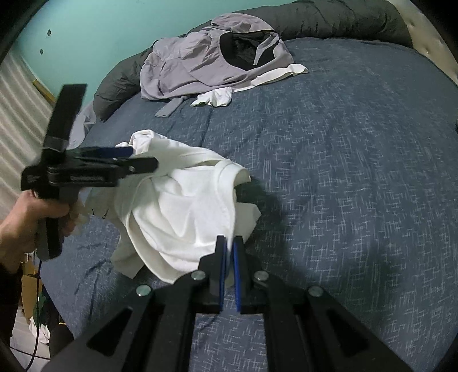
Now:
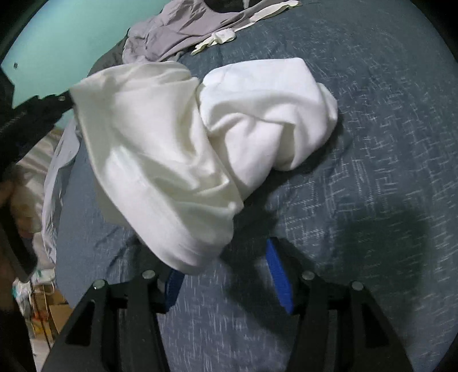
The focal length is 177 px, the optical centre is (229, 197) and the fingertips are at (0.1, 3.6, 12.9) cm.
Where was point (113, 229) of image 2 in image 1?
[96, 243]
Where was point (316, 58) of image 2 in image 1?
[275, 162]
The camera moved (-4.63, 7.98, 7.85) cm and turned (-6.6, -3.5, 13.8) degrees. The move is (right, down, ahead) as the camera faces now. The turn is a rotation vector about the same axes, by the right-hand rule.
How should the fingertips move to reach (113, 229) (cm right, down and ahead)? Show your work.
In image 1: (96, 243)
Lens distortion: too large to triangulate
Depth by eye ≈ 27.8 cm
Right of the camera ≈ -21.8 cm
Down from the camera ≈ 5.9 cm
Offset = (right, down, depth) − fingertips = (-21.8, 5.9, 27.8) − (0.1, 3.6, 12.9) = (-21.9, 2.3, 14.9) cm
Between the fingers? no
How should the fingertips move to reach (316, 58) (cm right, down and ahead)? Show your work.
In image 1: (275, 162)
Lens distortion: too large to triangulate
Depth by eye ≈ 14.6 cm
Right of the camera ≈ 10.7 cm
Down from the camera ≈ -17.1 cm
Offset = (right, down, depth) − fingertips = (10.7, -17.1, 14.6) − (0.1, 3.6, 12.9) = (10.6, -20.7, 1.7) cm
Between the fingers? no
